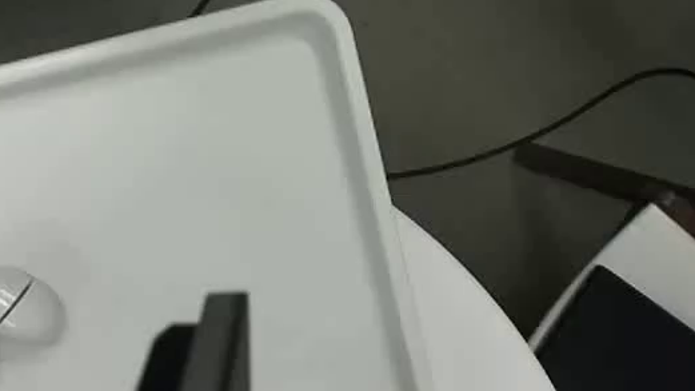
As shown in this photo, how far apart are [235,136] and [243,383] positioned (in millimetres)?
487

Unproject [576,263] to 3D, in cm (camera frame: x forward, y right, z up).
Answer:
(159.4, 37.2, -11.1)

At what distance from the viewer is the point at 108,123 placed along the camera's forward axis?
0.612m

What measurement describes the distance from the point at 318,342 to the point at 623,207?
3.509ft

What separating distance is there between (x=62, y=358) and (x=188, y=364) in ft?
1.692

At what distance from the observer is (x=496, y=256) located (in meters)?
1.569

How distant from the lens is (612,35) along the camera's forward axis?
1579 millimetres

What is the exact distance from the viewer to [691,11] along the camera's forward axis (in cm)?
160.6

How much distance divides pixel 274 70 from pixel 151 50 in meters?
0.079

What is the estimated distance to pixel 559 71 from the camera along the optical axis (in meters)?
1.564

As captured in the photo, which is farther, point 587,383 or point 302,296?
point 587,383

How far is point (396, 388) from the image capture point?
25.87 inches

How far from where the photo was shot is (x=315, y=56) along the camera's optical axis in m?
0.631

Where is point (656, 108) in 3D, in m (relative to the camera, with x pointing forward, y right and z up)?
(1.604, 0.502, 0.140)

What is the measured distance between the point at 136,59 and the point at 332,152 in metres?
0.138

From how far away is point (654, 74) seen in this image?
1.598m

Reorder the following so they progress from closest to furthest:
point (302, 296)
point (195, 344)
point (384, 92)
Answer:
point (195, 344)
point (302, 296)
point (384, 92)

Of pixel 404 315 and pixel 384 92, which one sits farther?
pixel 384 92

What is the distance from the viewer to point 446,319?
661mm

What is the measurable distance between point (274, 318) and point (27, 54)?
2.920ft

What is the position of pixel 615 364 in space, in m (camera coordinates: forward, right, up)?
(0.993, 0.272, -0.172)

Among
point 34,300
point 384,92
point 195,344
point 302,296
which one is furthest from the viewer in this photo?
point 384,92

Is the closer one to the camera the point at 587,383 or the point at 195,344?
the point at 195,344
